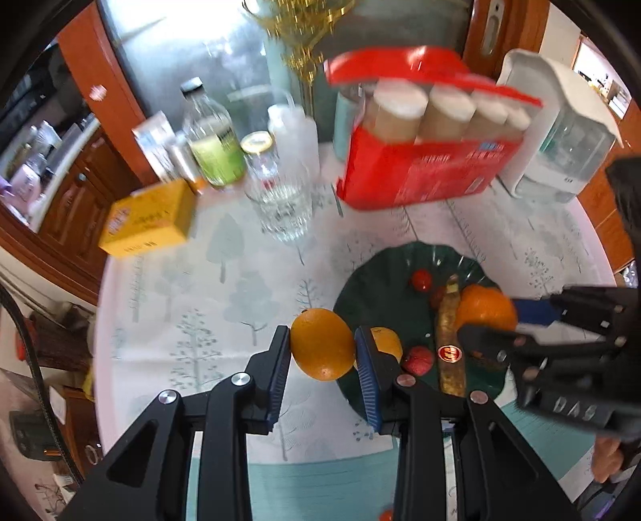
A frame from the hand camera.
what is distance of the surface at (261,475) to the camera
Measure in mm. Digits only.
214
What's the depth of the surface at (144,380) in this frame, in mm? Digits only.
262
Need the closer of the surface at (164,141) and the surface at (312,340) to the camera.
surface at (312,340)
What's the range from the camera to the surface at (196,261), in mm? Digits only.
338
What's the depth to the surface at (169,247), in mm? Digits only.
352
Estimate the true distance between the surface at (196,261) and the surface at (430,311). Measure in mm. Digits only.
333
Give me the range from the camera to the surface at (430,311). Measure in mm. Digits only.
283
Tell me how far it is between the surface at (169,247) and the surface at (164,141). Measure in mm. Digits only.
190
